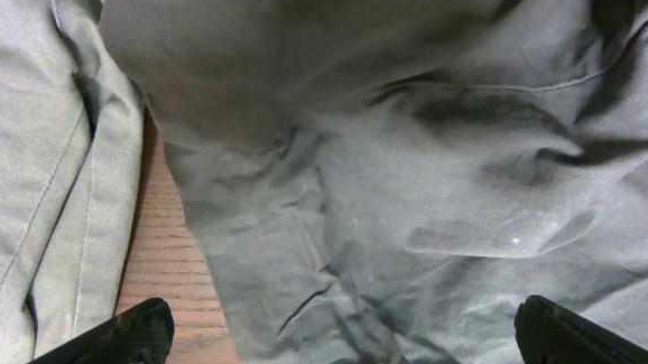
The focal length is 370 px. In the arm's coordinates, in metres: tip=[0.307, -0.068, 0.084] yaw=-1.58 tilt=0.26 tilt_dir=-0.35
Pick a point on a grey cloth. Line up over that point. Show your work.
Grey cloth: pixel (434, 151)
Where the gripper would land: (327, 213)
Error right in the image: about 0.053 m
Error up in the image: about 0.032 m
Image right, in the arm's axes = (cos(yaw), sin(yaw)) = (cos(-1.58), sin(-1.58)) = (-0.009, -1.000)
Image up, in the arm's axes = (-sin(yaw), cos(yaw)) = (1.000, -0.009)
Move = error right * image right + error up * image up = 0.053 * (-0.009, -1.000) + 0.032 * (1.000, -0.009) = (0.032, -0.053) m
Goal = tip + move = (0.307, -0.068) + (0.032, -0.053) = (0.339, -0.121) m
Length of the move = sqrt(0.032^2 + (-0.053)^2) = 0.062 m
Lined up before the move (within 0.02 m)? 0.062 >= 0.02, so no
